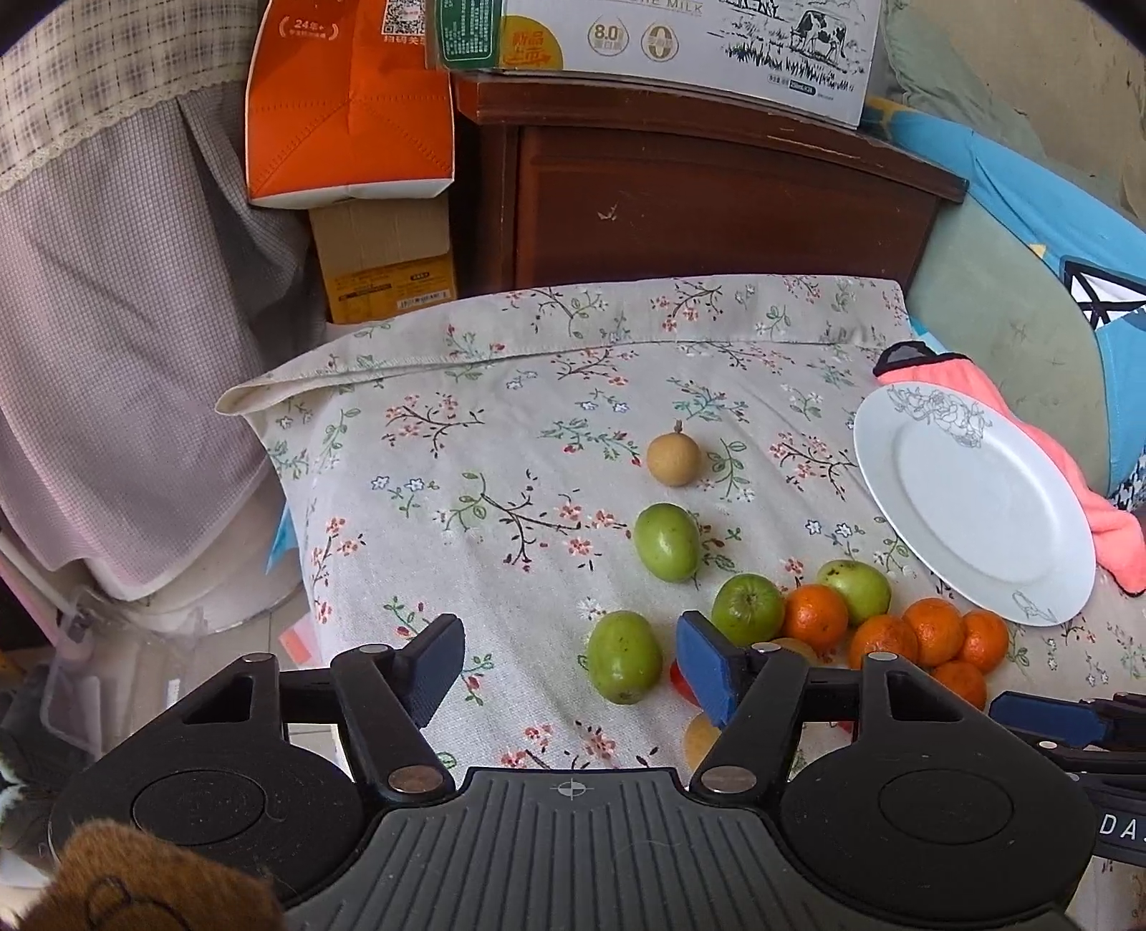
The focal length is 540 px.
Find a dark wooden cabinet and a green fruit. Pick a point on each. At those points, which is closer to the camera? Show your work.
Dark wooden cabinet: at (716, 193), depth ~ 34.6 cm
Green fruit: at (623, 656), depth ~ 17.6 cm
Comparison: 17.6 < 34.6
Answer: green fruit
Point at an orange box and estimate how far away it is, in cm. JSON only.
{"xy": [347, 107], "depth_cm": 30.0}
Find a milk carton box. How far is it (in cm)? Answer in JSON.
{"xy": [660, 43], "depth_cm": 28.5}
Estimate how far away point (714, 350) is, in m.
0.367
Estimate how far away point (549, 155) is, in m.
0.298
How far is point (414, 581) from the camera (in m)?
0.217
